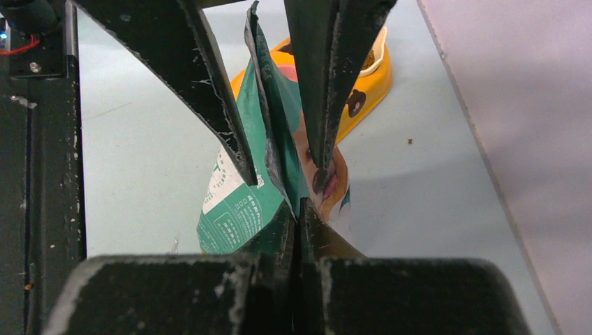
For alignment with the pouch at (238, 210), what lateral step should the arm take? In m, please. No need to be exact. Left 0.04 m
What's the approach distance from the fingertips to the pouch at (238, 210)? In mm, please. Approximately 33 mm
